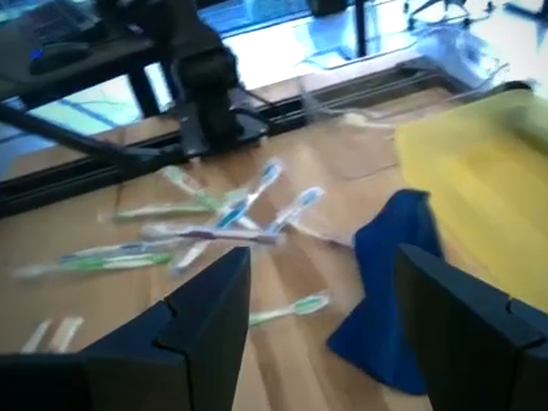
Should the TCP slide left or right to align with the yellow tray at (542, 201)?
right
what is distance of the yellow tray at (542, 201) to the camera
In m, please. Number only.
0.461
